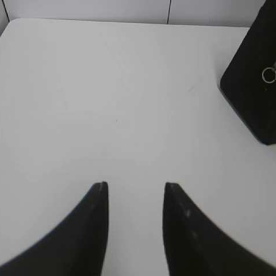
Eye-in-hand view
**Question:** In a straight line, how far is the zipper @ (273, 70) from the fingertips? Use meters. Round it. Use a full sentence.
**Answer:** Right now, the zipper @ (273, 70) is 0.35 m from the gripper tips.

